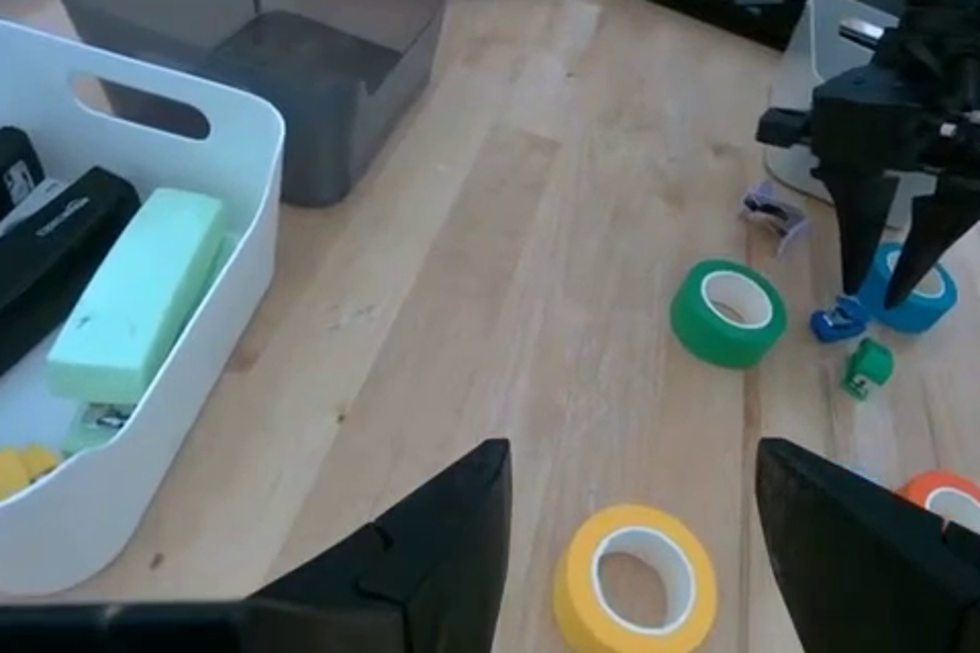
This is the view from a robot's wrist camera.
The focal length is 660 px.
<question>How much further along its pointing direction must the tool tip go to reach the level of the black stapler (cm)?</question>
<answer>14.9 cm.</answer>
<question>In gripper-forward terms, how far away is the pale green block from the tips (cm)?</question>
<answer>13.2 cm.</answer>
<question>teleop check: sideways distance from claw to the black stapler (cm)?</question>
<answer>Left by 21.5 cm.</answer>
